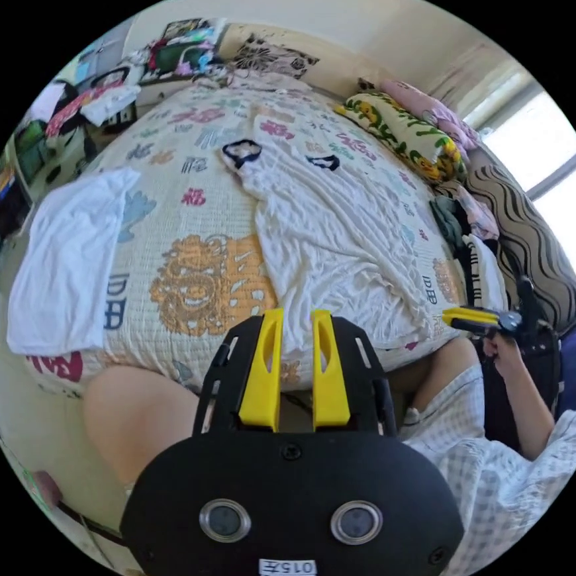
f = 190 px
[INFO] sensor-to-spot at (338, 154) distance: 55.0 cm
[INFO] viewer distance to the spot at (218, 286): 26.8 cm
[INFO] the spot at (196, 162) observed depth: 35.0 cm
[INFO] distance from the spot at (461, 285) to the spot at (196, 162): 94.5 cm
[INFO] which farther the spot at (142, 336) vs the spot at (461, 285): the spot at (461, 285)
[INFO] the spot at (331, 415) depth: 5.6 cm
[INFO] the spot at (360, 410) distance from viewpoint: 5.6 cm
